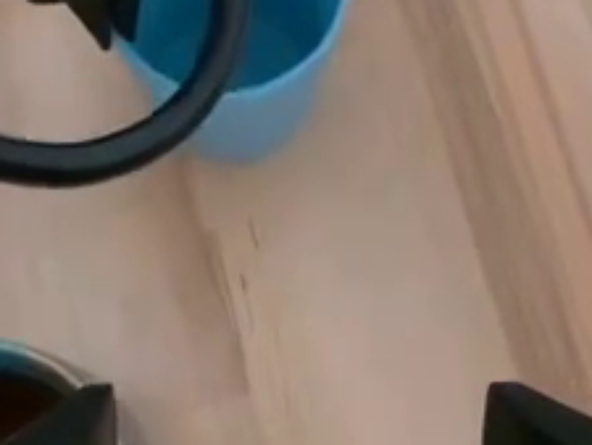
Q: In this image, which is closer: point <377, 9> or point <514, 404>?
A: point <514, 404>
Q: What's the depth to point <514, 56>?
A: 400 mm
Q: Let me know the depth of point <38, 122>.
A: 388 mm
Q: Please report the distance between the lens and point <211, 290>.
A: 371 mm
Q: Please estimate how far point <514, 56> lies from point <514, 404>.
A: 323 mm
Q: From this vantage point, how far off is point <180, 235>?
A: 376 mm
